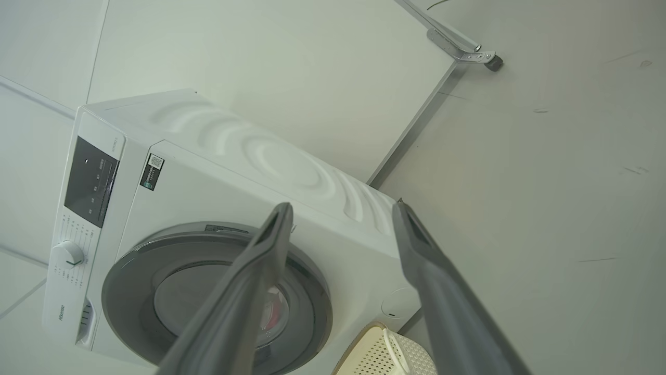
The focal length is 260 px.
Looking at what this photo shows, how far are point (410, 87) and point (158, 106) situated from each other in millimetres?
817

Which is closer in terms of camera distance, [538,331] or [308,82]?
[538,331]

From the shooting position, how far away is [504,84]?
0.754 m

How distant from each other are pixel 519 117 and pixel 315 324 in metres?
0.728

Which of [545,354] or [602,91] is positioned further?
[602,91]

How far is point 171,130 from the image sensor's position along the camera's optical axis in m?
0.458

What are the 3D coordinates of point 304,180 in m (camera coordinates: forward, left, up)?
(0.630, 0.071, 0.065)

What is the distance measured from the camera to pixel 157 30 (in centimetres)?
77.4

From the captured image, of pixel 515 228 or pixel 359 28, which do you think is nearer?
pixel 515 228

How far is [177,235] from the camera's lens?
43.9 centimetres

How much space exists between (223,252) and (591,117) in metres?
0.767

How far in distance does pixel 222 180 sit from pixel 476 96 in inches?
33.95

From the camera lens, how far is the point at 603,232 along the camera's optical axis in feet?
1.286

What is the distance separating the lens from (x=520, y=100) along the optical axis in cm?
67.3

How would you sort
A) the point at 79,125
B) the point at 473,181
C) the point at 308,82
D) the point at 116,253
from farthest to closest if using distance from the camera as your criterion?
1. the point at 308,82
2. the point at 473,181
3. the point at 116,253
4. the point at 79,125

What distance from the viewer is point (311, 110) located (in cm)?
93.6

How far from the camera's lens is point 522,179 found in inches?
22.40

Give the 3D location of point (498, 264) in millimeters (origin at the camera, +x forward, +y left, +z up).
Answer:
(531, -352, -124)

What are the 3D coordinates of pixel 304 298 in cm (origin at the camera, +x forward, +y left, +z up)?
(53.3, 6.0, -19.2)

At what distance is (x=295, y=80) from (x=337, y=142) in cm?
26.7

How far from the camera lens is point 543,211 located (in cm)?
49.6

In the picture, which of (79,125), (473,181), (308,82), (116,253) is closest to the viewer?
(79,125)

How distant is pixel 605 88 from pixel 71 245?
1.092 m
